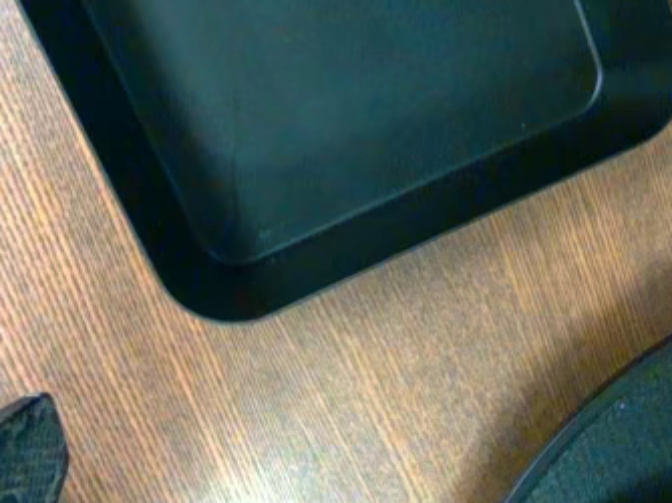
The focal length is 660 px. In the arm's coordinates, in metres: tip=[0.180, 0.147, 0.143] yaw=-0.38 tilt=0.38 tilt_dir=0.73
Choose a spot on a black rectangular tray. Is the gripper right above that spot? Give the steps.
Black rectangular tray: at (343, 35)
Going straight down, the gripper lands at: (316, 243)
Error right in the image ≈ 0.011 m
Error up in the image ≈ 0.075 m
Image right, in the arm's axes = (cos(yaw), sin(yaw)) = (cos(-0.38), sin(-0.38)) = (0.929, -0.371)
Image up, in the arm's axes = (-sin(yaw), cos(yaw)) = (0.371, 0.929)
Move = error right × image right + error up × image up = 0.011 × (0.929, -0.371) + 0.075 × (0.371, 0.929) = (0.038, 0.066) m
Goal = tip + move = (0.180, 0.147) + (0.038, 0.066) = (0.218, 0.213) m
Length of the move = √(0.038² + 0.066²) = 0.076 m
Lined up (within 0.02 m)? 0.076 ≥ 0.02, so no
